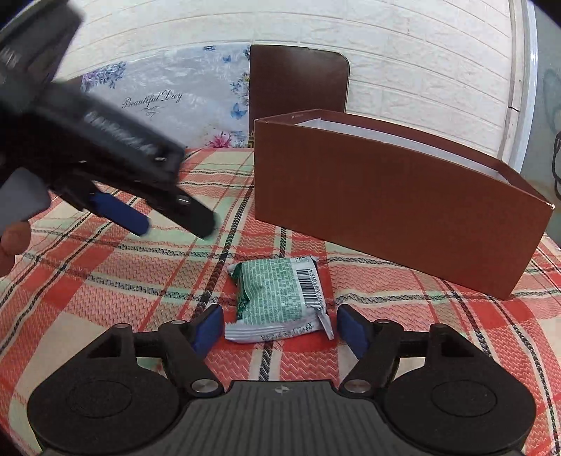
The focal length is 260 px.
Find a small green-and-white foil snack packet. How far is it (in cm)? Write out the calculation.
Location: (281, 301)
Edge pixels: (237, 300), (324, 297)
Span in the image = √((324 − 237)² + (300 − 297)²) = 87 px
Real span ≈ 5.2 cm
Depth = focal length × real span / span in the image = 260 × 5.2 / 87 = 15.5 cm
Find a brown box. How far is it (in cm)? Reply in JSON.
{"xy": [417, 200], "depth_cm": 18.0}
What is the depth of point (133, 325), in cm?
14.3
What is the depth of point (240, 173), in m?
0.388
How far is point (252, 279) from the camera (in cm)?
16.1
